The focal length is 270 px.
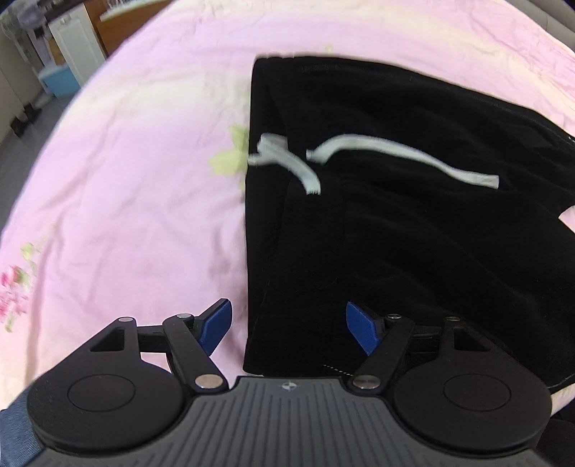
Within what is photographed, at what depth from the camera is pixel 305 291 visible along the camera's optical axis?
0.190m

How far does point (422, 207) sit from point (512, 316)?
15.0 centimetres

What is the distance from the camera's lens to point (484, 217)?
22.4 cm

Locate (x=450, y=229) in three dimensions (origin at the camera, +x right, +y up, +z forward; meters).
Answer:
(0.152, 0.010, 0.221)

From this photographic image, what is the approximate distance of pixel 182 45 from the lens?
1.263ft

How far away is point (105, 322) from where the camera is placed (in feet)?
0.652

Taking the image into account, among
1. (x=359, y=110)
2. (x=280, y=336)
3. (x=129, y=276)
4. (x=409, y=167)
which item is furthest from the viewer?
(x=359, y=110)

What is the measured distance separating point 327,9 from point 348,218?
601 millimetres

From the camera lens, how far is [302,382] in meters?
0.062

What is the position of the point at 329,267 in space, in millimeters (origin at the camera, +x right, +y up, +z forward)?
(30, -20, 195)

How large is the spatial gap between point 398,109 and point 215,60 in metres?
0.296

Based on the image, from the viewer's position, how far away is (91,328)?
0.638 ft

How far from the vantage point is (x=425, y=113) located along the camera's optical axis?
0.301m

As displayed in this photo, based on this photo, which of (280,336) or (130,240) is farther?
(130,240)

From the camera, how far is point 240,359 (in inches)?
7.60

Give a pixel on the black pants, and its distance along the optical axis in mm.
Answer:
(413, 234), 199 mm

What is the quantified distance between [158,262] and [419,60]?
0.547 m

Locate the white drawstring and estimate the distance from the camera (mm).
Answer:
[405,151], 271 mm

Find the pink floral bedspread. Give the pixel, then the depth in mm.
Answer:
(137, 187), 254 mm

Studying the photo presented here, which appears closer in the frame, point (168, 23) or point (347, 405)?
point (347, 405)
